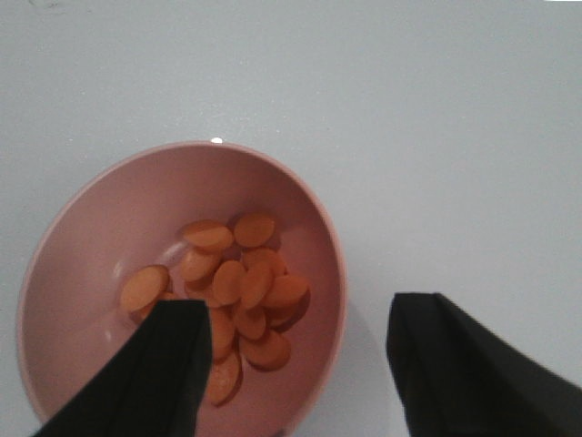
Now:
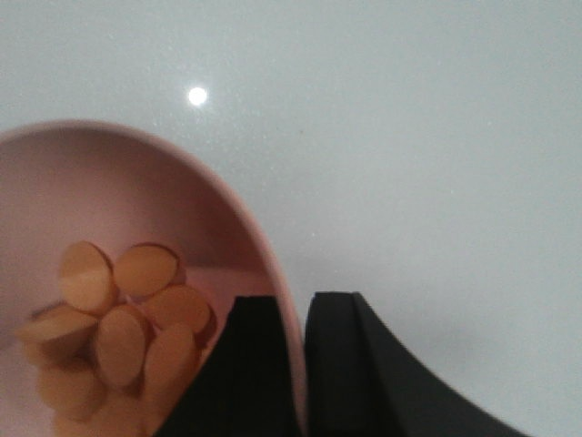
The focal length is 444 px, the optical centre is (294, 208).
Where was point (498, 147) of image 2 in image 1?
[468, 144]
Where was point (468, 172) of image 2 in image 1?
[447, 159]
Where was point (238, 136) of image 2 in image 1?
[291, 130]
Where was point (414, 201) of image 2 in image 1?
[409, 176]
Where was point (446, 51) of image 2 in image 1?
[434, 81]
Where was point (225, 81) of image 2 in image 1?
[284, 95]
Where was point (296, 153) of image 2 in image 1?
[330, 143]
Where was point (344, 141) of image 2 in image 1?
[363, 136]
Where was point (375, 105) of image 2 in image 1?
[385, 114]
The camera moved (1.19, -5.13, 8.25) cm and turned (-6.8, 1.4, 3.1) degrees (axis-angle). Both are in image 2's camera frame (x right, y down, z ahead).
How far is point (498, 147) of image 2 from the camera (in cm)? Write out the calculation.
Match in image 1: (468, 144)
Lens distortion: small
Without the rotation = (468, 144) rotated by (6.8, -1.4, -3.1) degrees = (455, 81)
Shift in y = 81 - 147 = -66 px
Pixels from centre = 81 - 208 = -127 px
Depth = (focal length * move down - pixels from centre * move ahead) / shift = (444 * (-5.13) - (-127) * 8.25) / (-66) = (-2277.72 - (-1047.75)) / (-66) = -1229.97 / (-66) = 18.6 cm
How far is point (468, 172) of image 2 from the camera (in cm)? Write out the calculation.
Match in image 1: (447, 159)
Lens distortion: small
Without the rotation = (447, 159) rotated by (6.8, -1.4, -3.1) degrees = (434, 97)
Shift in y = 97 - 172 = -75 px
Pixels from centre = 97 - 208 = -111 px
Depth = (focal length * move down - pixels from centre * move ahead) / shift = (444 * (-5.13) - (-111) * 8.25) / (-75) = (-2277.72 - (-915.75)) / (-75) = -1361.97 / (-75) = 18.2 cm
